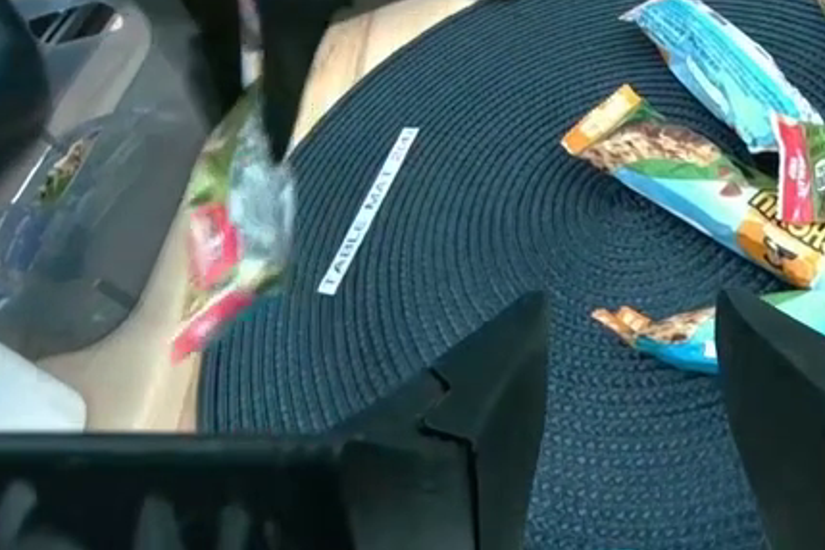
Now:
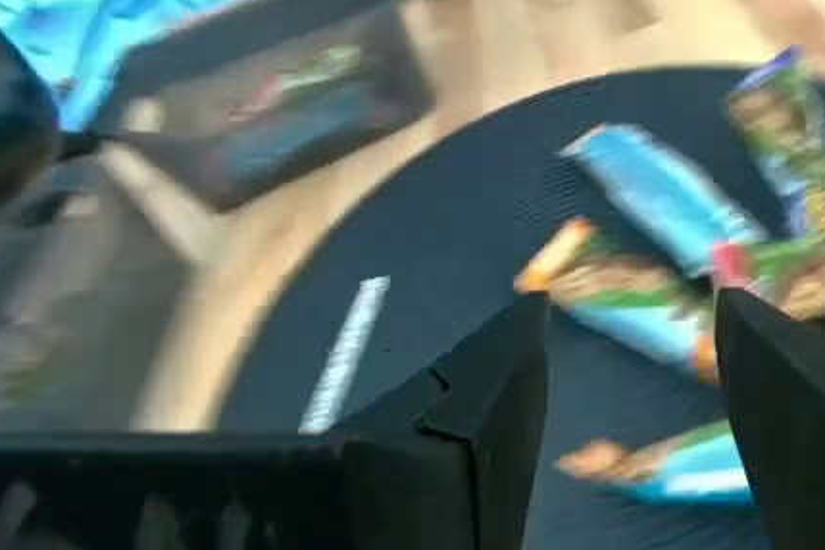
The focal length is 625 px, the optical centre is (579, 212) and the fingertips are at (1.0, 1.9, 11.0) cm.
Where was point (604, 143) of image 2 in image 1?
[665, 12]
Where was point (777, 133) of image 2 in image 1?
out of view
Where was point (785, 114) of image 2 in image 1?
out of view
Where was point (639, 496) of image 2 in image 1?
[672, 360]
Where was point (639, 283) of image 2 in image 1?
[690, 155]
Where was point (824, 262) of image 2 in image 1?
out of view
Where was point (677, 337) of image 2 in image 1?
[725, 213]
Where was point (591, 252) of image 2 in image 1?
[642, 120]
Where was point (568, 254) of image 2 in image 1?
[617, 120]
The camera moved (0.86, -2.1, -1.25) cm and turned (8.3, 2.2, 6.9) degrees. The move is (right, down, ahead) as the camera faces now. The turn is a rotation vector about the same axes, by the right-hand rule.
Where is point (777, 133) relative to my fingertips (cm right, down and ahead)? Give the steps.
In image 1: out of view, so can't triangulate
Depth by eye ~ 28.6 cm
Right of the camera = (x - centre x) * depth / focal length = (777 - 579) * 28.6 / 625 = 9.1 cm
Down from the camera = (y - centre y) * depth / focal length = (133 - 212) * 28.6 / 625 = -3.6 cm
From the fingertips = (right, down, depth) - fingertips = (9.1, -3.6, 28.6) - (1.0, 1.9, 11.0) = (8.1, -5.5, 17.6) cm
Would closing now pinch that exact spot? no
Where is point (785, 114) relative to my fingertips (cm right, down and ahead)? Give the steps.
In image 1: out of view, so can't triangulate
Depth by eye ~ 28.8 cm
Right of the camera = (x - centre x) * depth / focal length = (785 - 579) * 28.8 / 625 = 9.5 cm
Down from the camera = (y - centre y) * depth / focal length = (114 - 212) * 28.8 / 625 = -4.5 cm
From the fingertips = (right, down, depth) - fingertips = (9.5, -4.5, 28.8) - (1.0, 1.9, 11.0) = (8.5, -6.4, 17.8) cm
Would closing now pinch that exact spot? no
